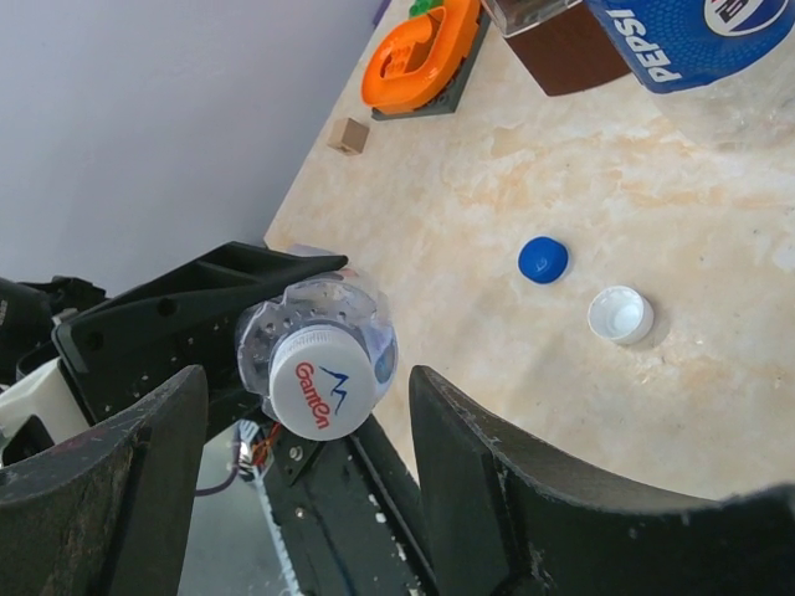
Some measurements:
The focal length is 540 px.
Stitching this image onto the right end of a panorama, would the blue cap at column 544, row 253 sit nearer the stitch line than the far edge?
no
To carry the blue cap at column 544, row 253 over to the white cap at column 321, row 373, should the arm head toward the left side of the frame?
yes
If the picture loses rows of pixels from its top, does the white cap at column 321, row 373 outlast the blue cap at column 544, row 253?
yes
